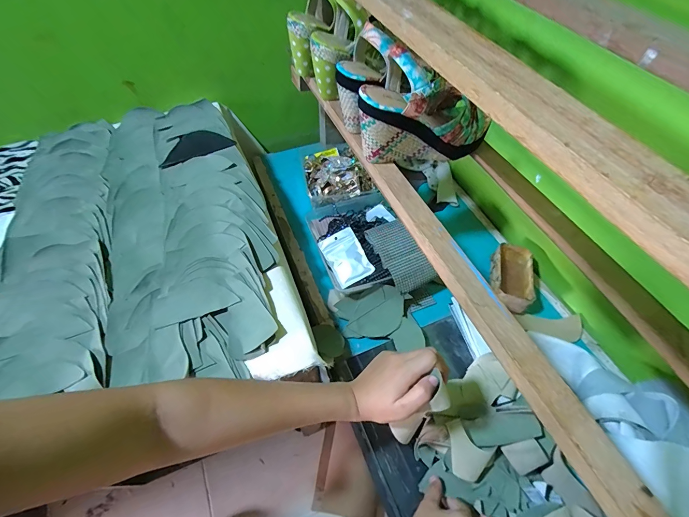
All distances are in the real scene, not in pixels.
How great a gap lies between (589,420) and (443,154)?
354 mm

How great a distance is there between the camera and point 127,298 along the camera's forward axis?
0.470 metres

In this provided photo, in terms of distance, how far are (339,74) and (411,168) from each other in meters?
0.432

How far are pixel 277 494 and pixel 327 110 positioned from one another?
103.5 cm

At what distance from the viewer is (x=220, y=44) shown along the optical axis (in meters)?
0.875

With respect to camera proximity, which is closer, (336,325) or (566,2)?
(566,2)

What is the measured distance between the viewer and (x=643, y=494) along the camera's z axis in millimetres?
258

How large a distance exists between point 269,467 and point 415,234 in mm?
935

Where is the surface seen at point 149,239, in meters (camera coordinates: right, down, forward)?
(-0.314, -0.030, 0.531)

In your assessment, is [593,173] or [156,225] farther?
[156,225]

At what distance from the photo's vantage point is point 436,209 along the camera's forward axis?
777 mm

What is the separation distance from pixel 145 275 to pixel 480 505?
0.549 metres

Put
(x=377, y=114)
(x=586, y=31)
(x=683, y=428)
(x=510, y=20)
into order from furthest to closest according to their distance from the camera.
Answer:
(x=510, y=20) → (x=683, y=428) → (x=377, y=114) → (x=586, y=31)

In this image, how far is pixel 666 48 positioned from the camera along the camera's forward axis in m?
0.262

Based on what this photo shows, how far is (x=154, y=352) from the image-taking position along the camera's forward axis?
43.0cm

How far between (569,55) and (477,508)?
25.74 inches

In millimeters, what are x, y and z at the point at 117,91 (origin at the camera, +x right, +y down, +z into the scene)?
(-576, -424, 840)

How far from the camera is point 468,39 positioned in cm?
26.8

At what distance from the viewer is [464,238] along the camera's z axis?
2.417ft

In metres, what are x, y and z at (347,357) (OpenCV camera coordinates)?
(0.006, 0.170, 0.565)

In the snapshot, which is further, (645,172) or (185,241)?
(185,241)

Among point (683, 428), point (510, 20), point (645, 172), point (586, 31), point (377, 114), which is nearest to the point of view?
point (645, 172)

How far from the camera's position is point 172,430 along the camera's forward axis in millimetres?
262
